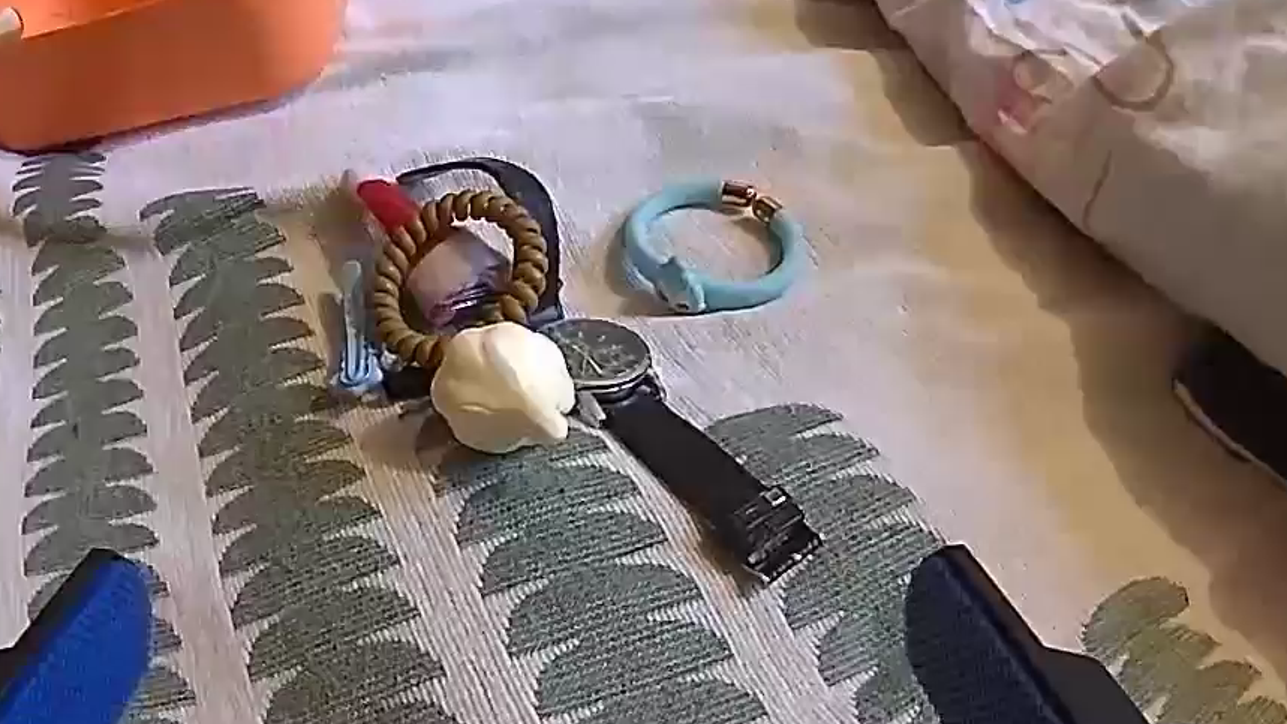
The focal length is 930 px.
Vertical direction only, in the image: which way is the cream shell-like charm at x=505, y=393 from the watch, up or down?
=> up
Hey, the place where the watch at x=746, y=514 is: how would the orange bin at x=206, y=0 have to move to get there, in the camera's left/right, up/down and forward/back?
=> right by 18.5 cm, then down by 17.4 cm, then back by 13.2 cm
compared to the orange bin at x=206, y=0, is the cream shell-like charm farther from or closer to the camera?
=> closer
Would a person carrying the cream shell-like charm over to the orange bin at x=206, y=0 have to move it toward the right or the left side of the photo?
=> left
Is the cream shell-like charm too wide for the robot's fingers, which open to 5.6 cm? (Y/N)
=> N
